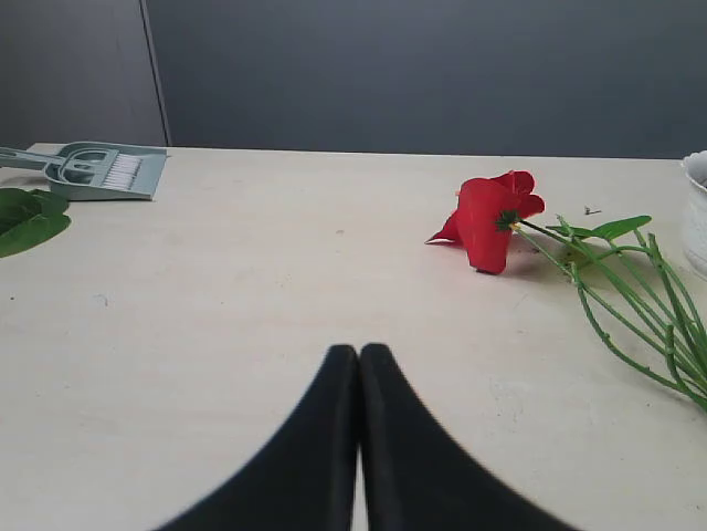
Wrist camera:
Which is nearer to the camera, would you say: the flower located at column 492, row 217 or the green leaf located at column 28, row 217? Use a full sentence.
Of the two, the flower located at column 492, row 217 and the green leaf located at column 28, row 217, the one nearest the camera is the flower.

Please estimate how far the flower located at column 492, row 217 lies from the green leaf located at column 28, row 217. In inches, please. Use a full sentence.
Going straight from the flower located at column 492, row 217 to the green leaf located at column 28, row 217 covers 16.5 inches.

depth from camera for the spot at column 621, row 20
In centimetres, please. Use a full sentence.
The spot at column 621, row 20 lies at roughly 77.9 centimetres from the camera.

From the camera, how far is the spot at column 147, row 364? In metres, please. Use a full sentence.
The depth of the spot at column 147, row 364 is 0.362 metres.

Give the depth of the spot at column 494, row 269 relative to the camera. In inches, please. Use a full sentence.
Seen from the camera, the spot at column 494, row 269 lies at a depth of 17.6 inches.

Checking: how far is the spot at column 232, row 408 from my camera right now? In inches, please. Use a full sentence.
Looking through the camera, the spot at column 232, row 408 is about 13.0 inches away.

